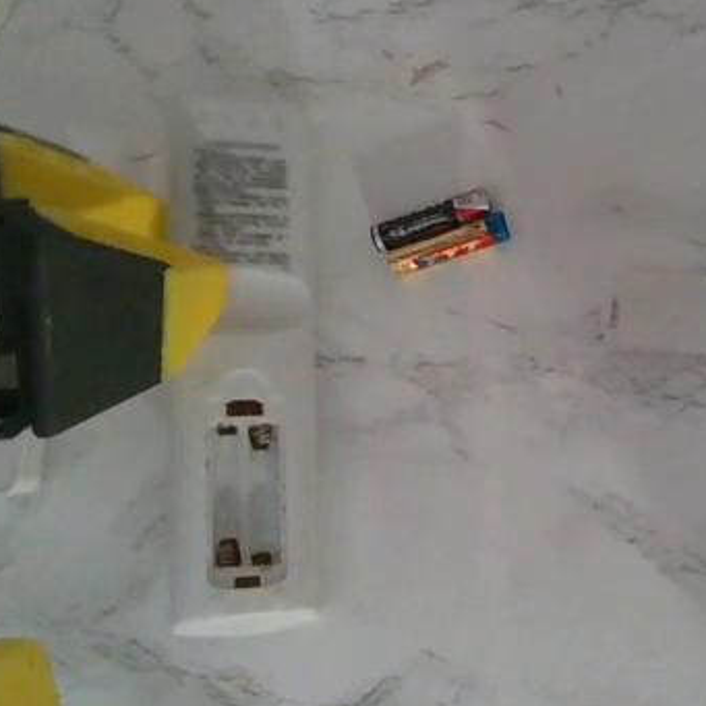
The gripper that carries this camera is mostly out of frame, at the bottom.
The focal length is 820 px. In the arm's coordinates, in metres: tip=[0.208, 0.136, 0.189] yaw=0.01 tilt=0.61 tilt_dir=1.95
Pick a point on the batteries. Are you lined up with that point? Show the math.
Batteries: at (442, 234)
Spot straight below the gripper: (592, 552)
Offset right in the picture ~ -0.047 m
Offset up in the picture ~ 0.104 m
Picture right, in the arm's axes = (cos(yaw), sin(yaw)) = (cos(0.01), sin(0.01)) = (1.000, 0.010)
Picture up, in the arm's axes = (-sin(yaw), cos(yaw)) = (-0.010, 1.000)
Move = offset right * picture right + offset up * picture up = -0.047 * (1.000, 0.010) + 0.104 * (-0.010, 1.000) = (-0.048, 0.104) m
New position = tip + move = (0.208, 0.136) + (-0.048, 0.104) = (0.160, 0.240) m
Length of the move = sqrt((-0.048)**2 + 0.104**2) = 0.115 m
Lined up (within 0.02 m)? 0.115 >= 0.02, so no
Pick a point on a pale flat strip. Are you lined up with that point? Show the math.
Pale flat strip: at (700, 311)
Spot straight below the gripper: (592, 552)
Offset right in the picture ~ 0.037 m
Offset up in the picture ~ 0.077 m
Picture right, in the arm's axes = (cos(yaw), sin(yaw)) = (cos(0.01), sin(0.01)) = (1.000, 0.010)
Picture up, in the arm's axes = (-sin(yaw), cos(yaw)) = (-0.010, 1.000)
Move = offset right * picture right + offset up * picture up = 0.037 * (1.000, 0.010) + 0.077 * (-0.010, 1.000) = (0.036, 0.077) m
New position = tip + move = (0.208, 0.136) + (0.036, 0.077) = (0.244, 0.213) m
Length of the move = sqrt(0.036**2 + 0.077**2) = 0.085 m
Lined up (within 0.02 m)? 0.085 >= 0.02, so no
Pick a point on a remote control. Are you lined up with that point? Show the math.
Remote control: at (249, 468)
Spot straight below the gripper: (592, 552)
Offset right in the picture ~ -0.112 m
Offset up in the picture ~ 0.026 m
Picture right, in the arm's axes = (cos(yaw), sin(yaw)) = (cos(0.01), sin(0.01)) = (1.000, 0.010)
Picture up, in the arm's axes = (-sin(yaw), cos(yaw)) = (-0.010, 1.000)
Move = offset right * picture right + offset up * picture up = -0.112 * (1.000, 0.010) + 0.026 * (-0.010, 1.000) = (-0.112, 0.025) m
New position = tip + move = (0.208, 0.136) + (-0.112, 0.025) = (0.096, 0.161) m
Length of the move = sqrt((-0.112)**2 + 0.025**2) = 0.115 m
Lined up (within 0.02 m)? 0.115 >= 0.02, so no
